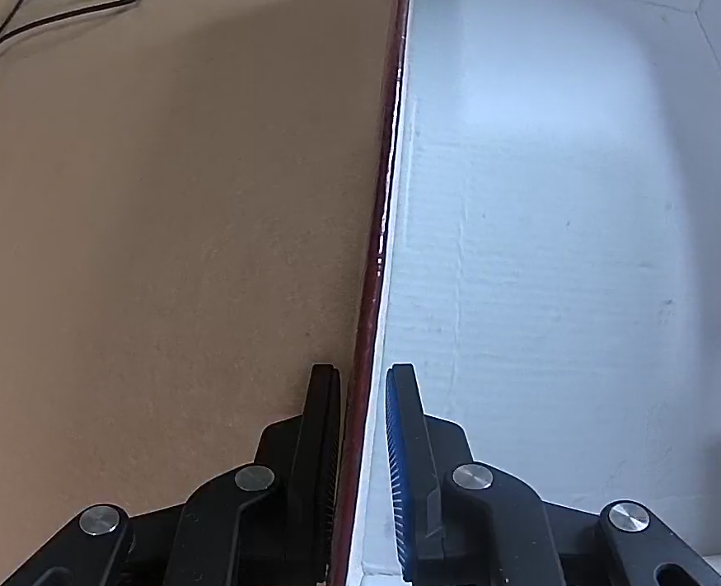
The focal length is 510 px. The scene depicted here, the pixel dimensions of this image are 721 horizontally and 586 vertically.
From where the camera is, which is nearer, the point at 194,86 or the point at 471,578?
the point at 471,578

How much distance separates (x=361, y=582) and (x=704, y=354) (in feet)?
0.506

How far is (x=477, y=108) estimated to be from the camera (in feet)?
0.701

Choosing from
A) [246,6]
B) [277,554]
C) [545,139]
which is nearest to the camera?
[277,554]

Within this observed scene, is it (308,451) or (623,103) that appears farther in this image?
(623,103)

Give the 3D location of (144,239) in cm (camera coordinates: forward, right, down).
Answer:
(20.2, -9.2, -2.2)

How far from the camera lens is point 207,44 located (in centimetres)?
24.2

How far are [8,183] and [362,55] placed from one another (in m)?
0.201

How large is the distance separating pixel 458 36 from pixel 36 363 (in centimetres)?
25.3

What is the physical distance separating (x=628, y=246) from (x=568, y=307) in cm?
4.0

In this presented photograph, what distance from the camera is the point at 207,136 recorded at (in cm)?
21.9

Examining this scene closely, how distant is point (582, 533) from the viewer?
0.072m

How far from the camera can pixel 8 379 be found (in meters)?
0.183

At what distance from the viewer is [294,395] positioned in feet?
0.580

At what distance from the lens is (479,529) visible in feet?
0.238

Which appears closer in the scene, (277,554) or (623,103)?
(277,554)

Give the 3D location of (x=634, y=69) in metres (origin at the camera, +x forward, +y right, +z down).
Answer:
(0.220, 0.145, -0.115)

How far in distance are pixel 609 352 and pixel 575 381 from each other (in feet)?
0.059

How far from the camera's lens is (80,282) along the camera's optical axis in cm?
19.7

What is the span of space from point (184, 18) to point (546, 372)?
10.50 inches

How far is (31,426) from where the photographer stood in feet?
0.576

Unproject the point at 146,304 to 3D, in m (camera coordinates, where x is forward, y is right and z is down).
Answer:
(0.192, -0.086, 0.006)

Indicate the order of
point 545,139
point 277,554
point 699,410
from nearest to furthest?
point 277,554, point 699,410, point 545,139
